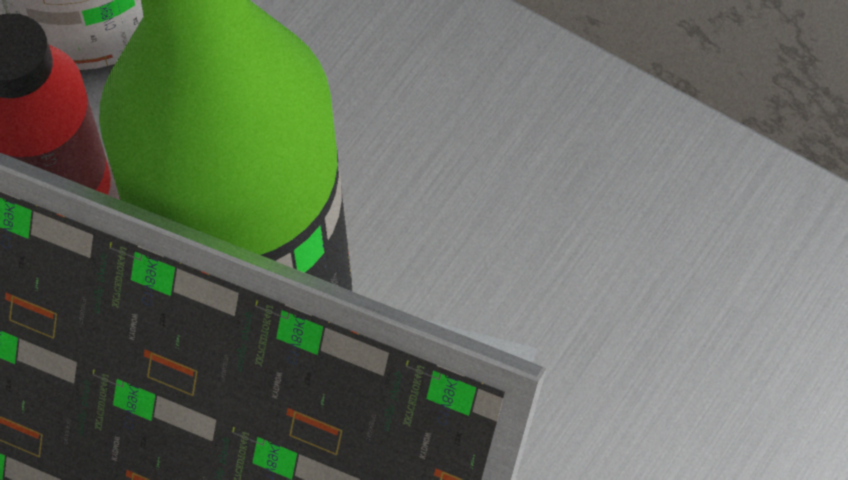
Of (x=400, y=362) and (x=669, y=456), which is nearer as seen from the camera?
(x=400, y=362)

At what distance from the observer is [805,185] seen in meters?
0.903

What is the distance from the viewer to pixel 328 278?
77.4 cm

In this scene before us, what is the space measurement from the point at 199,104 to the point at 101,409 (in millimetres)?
122

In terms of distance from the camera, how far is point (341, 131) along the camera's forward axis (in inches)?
36.24

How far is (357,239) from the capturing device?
0.896 metres

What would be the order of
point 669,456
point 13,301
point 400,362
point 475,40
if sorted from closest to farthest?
point 400,362
point 13,301
point 669,456
point 475,40

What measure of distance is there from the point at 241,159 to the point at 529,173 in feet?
0.818

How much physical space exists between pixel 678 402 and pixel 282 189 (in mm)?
234

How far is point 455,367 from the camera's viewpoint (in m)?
0.665

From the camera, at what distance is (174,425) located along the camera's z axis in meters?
0.718

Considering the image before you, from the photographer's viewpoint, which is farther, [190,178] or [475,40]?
[475,40]

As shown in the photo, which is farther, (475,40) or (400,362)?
(475,40)

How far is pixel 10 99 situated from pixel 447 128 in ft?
0.632

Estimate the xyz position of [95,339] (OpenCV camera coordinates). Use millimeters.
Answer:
(-108, 33, 713)

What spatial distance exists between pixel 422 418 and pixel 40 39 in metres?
0.241

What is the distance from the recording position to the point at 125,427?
2.385 feet

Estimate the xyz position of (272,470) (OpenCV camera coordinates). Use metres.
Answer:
(-0.050, 0.076, 0.712)

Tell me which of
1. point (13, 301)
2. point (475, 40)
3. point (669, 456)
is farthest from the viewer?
point (475, 40)

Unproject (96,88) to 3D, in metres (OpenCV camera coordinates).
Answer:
(-0.141, -0.065, 0.933)

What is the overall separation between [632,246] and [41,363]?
0.273 m

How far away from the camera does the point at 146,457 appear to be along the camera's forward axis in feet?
2.395

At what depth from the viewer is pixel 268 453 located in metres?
0.709
